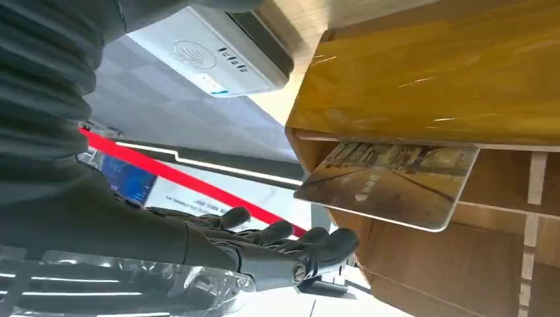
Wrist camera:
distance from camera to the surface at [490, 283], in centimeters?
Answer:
17.0
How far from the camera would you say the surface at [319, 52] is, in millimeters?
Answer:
157
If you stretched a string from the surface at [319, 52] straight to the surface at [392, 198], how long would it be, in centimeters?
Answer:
9.9
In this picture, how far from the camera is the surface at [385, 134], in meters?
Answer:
0.116
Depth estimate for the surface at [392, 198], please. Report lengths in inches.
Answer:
3.5
